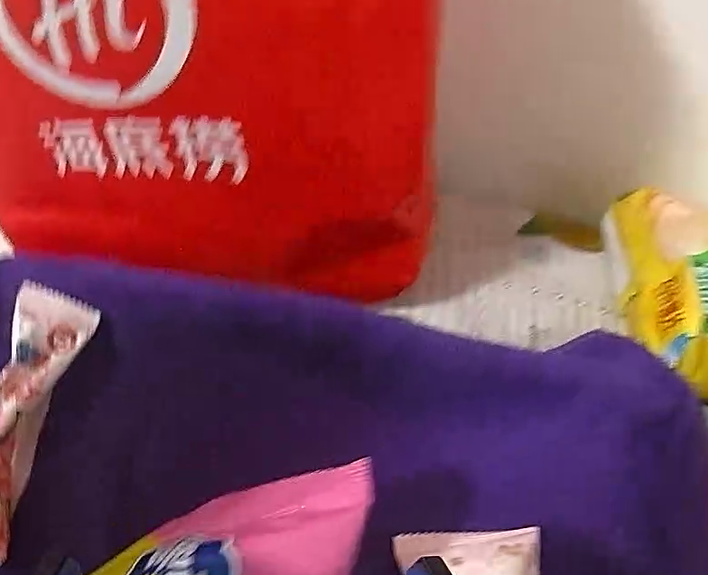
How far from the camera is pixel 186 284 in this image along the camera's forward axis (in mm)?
228

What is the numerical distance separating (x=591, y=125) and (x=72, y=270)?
285 mm

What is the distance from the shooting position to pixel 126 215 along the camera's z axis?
240 mm

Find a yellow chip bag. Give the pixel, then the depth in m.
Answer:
(703, 284), 0.216 m

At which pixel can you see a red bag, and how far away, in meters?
(198, 50), 0.171 meters

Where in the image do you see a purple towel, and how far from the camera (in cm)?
(288, 402), 22.1 cm

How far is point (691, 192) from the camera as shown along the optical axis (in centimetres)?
30.1

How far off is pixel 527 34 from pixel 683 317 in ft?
0.514

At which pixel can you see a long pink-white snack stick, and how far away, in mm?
(22,420), 196 mm

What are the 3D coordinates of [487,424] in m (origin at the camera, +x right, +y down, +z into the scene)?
(0.053, 0.051, 0.208)

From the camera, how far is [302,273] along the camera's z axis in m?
0.247

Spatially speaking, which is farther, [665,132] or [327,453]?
[665,132]

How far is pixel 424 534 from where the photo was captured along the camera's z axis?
7.38 inches

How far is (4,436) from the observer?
187 millimetres

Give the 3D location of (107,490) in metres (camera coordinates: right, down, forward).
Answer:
(-0.098, 0.080, 0.196)

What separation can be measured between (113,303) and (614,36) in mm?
286

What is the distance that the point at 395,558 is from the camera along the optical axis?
0.183 m

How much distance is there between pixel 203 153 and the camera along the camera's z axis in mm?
206

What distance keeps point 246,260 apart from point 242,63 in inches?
3.84

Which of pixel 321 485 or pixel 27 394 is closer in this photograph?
pixel 321 485
